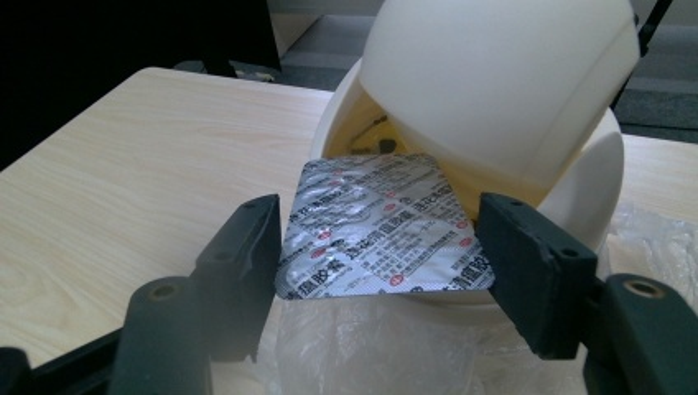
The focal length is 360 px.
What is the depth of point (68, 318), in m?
0.308
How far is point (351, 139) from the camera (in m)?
0.197
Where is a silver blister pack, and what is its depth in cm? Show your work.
Location: (379, 239)
Edges: (287, 229), (468, 220)
Apparent span = √((468 − 287)² + (229 − 220)²) = 181 px
True span ≈ 5.0 cm
Distance = focal length × true span / apparent span = 360 × 5.0 / 181 = 9.9 cm
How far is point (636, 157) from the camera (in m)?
0.325
